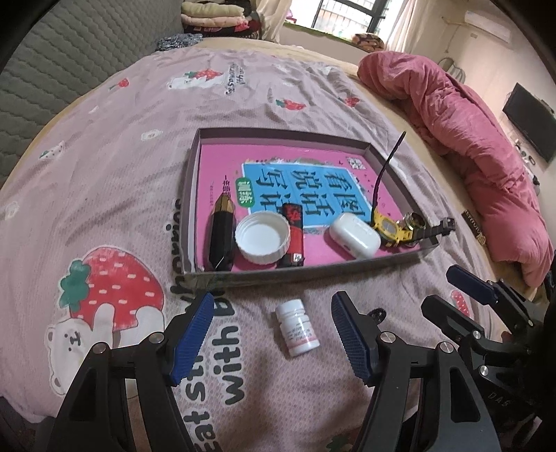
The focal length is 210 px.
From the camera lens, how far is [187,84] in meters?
0.401

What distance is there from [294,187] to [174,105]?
313 millimetres

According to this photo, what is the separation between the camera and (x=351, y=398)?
150 millimetres

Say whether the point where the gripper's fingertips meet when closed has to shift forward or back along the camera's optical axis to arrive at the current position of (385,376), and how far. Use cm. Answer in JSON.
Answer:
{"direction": "back", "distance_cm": 7.8}

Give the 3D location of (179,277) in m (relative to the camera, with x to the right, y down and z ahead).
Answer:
(-0.086, 0.036, 0.180)

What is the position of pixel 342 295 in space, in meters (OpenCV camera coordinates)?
(0.036, 0.030, 0.107)

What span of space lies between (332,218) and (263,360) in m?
0.175

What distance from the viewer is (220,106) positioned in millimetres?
357

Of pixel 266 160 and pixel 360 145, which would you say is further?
pixel 360 145

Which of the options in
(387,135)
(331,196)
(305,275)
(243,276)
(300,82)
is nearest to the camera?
(243,276)

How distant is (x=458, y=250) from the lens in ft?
0.951

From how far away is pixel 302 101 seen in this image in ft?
1.464

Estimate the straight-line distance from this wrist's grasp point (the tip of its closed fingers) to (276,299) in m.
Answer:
0.069

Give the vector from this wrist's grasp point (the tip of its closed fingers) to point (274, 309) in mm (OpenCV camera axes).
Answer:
(0, 31, 60)

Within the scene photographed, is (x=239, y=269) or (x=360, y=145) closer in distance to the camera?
(x=239, y=269)

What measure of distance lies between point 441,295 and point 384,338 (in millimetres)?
229

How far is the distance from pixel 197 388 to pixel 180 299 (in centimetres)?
7.9

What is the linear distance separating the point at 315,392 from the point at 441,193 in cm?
49.6

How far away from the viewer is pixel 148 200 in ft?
0.699

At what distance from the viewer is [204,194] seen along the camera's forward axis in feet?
0.768

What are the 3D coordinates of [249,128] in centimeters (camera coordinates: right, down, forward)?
(-3.7, -16.3, 28.8)

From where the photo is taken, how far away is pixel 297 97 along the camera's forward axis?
0.452 meters

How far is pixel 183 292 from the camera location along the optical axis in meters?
0.174

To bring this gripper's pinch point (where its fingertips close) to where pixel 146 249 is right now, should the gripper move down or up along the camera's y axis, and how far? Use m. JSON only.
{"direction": "up", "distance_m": 0.023}

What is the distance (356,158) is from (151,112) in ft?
1.307

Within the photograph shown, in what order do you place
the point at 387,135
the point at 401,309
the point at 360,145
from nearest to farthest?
1. the point at 401,309
2. the point at 360,145
3. the point at 387,135

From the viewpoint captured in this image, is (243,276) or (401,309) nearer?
(243,276)
